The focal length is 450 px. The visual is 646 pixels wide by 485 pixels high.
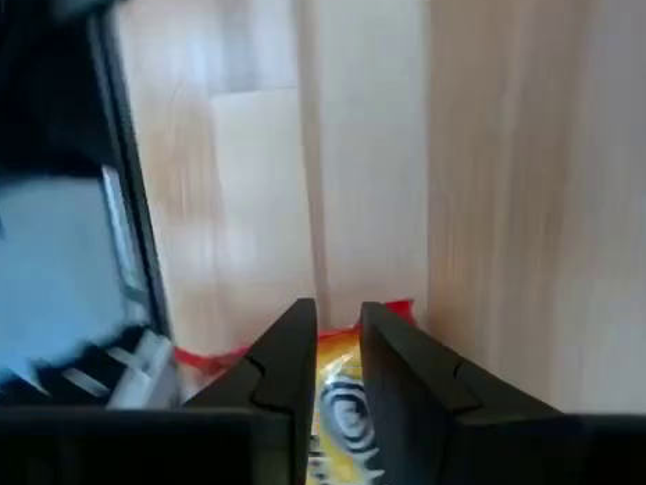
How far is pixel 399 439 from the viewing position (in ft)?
0.253

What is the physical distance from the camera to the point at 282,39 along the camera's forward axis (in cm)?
14.7

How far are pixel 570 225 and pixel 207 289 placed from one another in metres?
0.149

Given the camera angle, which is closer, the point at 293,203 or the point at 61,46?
the point at 293,203

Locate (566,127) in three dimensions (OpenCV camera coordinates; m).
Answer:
(0.058, -0.027, 0.110)

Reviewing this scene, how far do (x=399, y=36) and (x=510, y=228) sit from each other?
0.061 m

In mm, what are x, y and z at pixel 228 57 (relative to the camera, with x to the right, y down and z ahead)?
(-34, -67, 162)

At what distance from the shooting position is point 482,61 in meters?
0.116

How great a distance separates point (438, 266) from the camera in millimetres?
139

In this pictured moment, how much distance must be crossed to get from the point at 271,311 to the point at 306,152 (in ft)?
0.230

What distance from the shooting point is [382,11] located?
12.6 centimetres

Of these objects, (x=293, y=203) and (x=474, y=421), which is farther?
(x=293, y=203)

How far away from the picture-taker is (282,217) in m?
0.169

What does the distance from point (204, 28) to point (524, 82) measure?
0.371ft

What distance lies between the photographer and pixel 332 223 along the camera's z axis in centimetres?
15.6

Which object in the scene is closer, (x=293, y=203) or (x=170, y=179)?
(x=293, y=203)

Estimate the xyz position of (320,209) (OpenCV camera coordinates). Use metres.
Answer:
(-0.001, -0.012, 0.157)

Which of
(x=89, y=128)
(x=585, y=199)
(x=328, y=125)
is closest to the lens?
(x=585, y=199)

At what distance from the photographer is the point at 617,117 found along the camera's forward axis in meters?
0.104

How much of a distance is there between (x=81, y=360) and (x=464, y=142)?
40.6 cm

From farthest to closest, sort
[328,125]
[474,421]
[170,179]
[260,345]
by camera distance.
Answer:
[170,179], [328,125], [260,345], [474,421]

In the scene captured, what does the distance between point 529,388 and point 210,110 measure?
146 millimetres

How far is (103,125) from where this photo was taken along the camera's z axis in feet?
0.717
